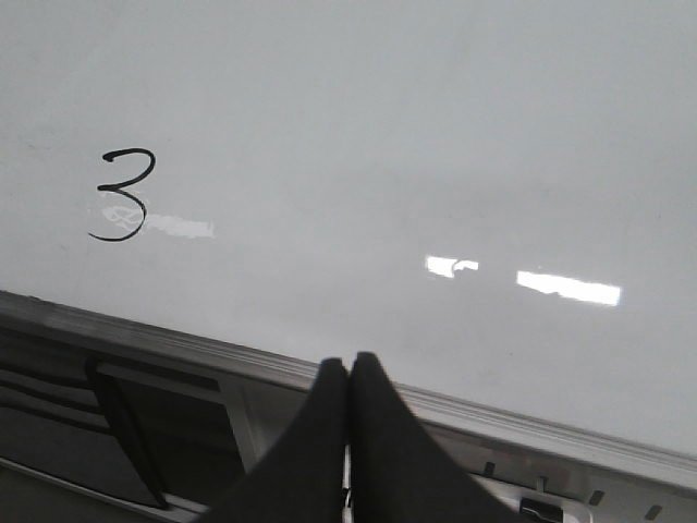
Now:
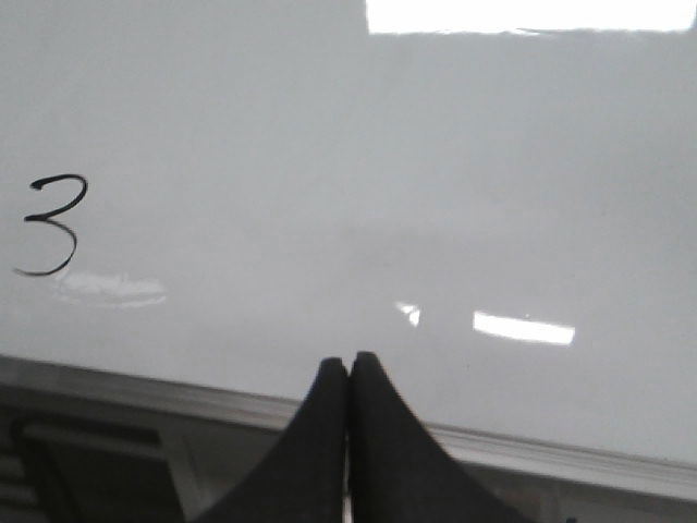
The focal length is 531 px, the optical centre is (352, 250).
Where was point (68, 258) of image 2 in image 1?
[138, 227]
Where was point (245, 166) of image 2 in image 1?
[301, 147]
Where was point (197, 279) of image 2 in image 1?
[254, 253]
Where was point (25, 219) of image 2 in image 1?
[98, 188]
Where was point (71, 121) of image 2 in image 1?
[138, 96]
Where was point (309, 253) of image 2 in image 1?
[359, 235]
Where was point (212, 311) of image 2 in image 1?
[268, 283]
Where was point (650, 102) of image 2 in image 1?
out of view
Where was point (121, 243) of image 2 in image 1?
[185, 215]
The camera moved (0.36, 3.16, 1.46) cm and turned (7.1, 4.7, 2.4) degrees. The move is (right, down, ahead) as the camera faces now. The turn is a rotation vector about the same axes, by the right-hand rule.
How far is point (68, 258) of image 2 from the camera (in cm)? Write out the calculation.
Match in image 1: (138, 227)
Lens distortion: small
With the camera's turn undone = (138, 227) rotated by (-7.1, -4.7, -2.4) degrees = (85, 304)
Parallax in y = 304 - 258 = 46 px
Pixels from centre = 304 - 250 = 54 px
Depth = (focal length * move down - pixels from centre * move ahead) / parallax = (531 * 3.16 - 54 * 1.46) / 46 = (1677.96 - 78.84) / 46 = 1599.12 / 46 = 34.8 cm
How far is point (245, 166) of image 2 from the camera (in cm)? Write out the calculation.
Match in image 1: (301, 147)
Lens distortion: small
With the camera's turn undone = (301, 147) rotated by (-7.1, -4.7, -2.4) degrees = (255, 216)
Parallax in y = 216 - 166 = 50 px
Pixels from centre = 216 - 250 = -34 px
Depth = (focal length * move down - pixels from centre * move ahead) / parallax = (531 * 3.16 - (-34) * 1.46) / 50 = (1677.96 - (-49.64)) / 50 = 1727.6 / 50 = 34.6 cm
